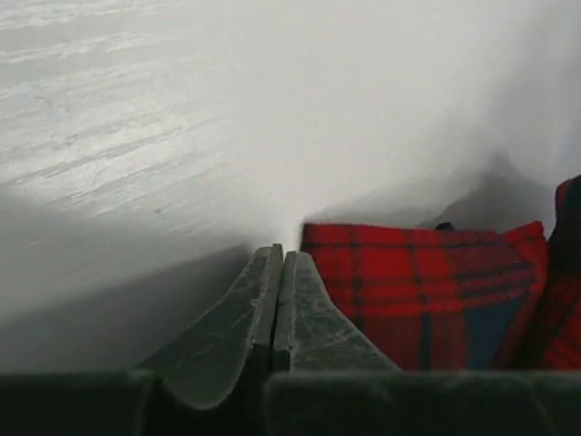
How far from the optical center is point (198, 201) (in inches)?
4.84

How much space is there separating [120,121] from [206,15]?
2.7 centimetres

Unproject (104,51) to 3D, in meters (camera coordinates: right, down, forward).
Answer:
(-0.030, -0.026, 0.098)

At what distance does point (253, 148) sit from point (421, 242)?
0.244 ft

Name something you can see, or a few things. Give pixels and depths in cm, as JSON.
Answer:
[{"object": "plaid skirt", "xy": [432, 290], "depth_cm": 18.2}]

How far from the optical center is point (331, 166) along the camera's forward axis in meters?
0.159

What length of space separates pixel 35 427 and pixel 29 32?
0.232ft

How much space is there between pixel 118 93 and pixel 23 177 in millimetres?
21

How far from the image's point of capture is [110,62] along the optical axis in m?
0.099

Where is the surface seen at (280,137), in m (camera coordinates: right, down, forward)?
(-0.002, -0.018, 0.139)

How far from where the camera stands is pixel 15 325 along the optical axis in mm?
97

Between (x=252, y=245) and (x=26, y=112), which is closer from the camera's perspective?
(x=26, y=112)

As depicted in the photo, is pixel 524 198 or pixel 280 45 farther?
pixel 524 198

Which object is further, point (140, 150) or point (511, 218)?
point (511, 218)

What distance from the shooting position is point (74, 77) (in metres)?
0.095

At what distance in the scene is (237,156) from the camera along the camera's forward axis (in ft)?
0.424

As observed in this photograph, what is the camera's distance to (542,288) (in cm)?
22.8

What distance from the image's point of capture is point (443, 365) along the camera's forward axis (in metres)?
0.181
